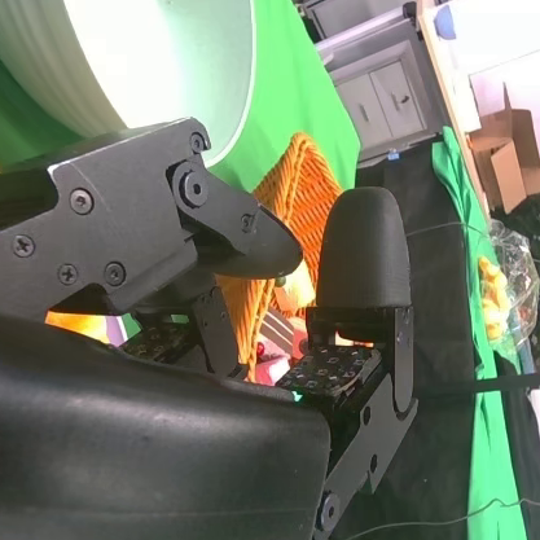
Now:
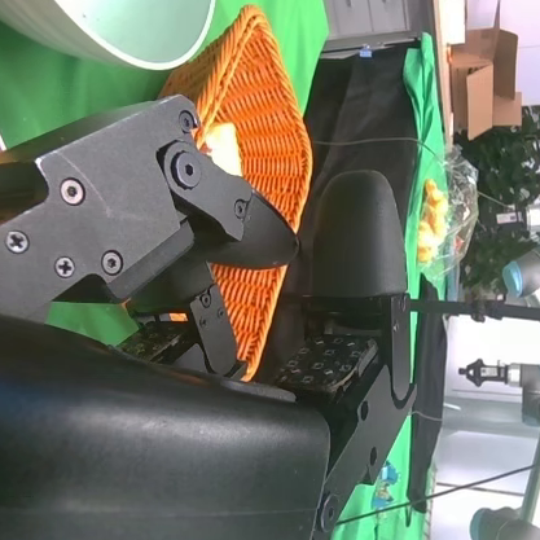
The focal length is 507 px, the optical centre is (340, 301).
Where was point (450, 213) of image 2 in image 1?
[510, 285]
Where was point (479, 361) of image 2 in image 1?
out of view
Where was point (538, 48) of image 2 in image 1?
out of view
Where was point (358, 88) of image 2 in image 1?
[393, 188]
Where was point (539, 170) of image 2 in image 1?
out of view
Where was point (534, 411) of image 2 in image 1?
out of view
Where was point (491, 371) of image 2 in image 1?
out of view
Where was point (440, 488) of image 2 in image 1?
out of view
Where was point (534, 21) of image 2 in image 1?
out of view
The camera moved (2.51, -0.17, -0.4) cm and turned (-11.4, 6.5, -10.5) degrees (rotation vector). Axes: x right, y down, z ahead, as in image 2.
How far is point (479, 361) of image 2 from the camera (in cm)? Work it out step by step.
Match in image 1: out of view, so can't triangulate
Estimated depth ≈ 154.7 cm
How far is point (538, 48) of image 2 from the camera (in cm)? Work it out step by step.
Match in image 1: out of view, so can't triangulate
Estimated depth ≈ 253.2 cm
